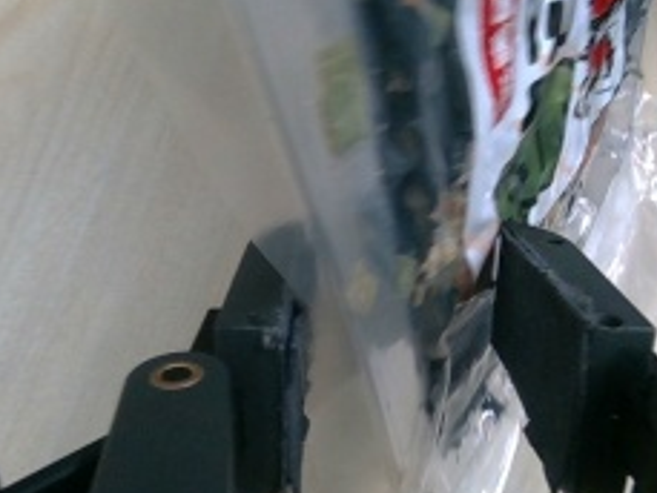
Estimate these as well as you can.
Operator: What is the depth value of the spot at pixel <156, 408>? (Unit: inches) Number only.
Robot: 2.5
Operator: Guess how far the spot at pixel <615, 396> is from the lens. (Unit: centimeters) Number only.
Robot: 7.4
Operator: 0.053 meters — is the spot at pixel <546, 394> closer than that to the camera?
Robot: No.
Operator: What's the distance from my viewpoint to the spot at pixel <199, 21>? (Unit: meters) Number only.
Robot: 0.202
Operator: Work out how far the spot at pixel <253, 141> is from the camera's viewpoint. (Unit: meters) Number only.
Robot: 0.182
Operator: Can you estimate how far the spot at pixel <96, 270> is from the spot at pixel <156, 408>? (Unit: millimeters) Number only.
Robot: 104
